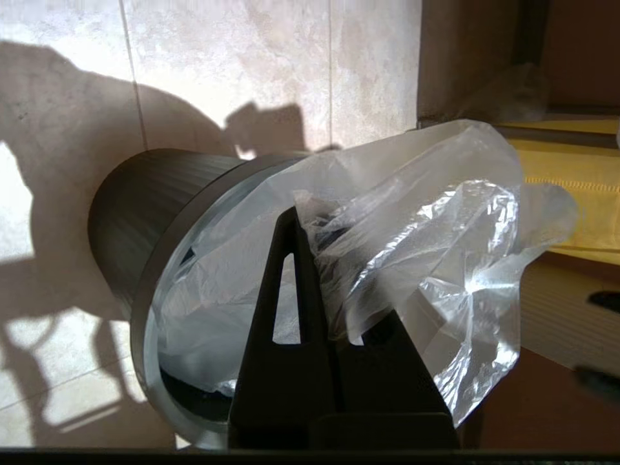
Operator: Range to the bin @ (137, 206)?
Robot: 37.3cm
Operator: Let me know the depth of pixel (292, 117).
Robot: 63.6cm
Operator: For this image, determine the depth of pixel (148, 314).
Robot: 24.6cm
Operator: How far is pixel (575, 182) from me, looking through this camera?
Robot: 62.6cm
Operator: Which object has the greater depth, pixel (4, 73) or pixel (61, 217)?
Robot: Pixel (61, 217)
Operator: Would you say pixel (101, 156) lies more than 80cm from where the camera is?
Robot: No
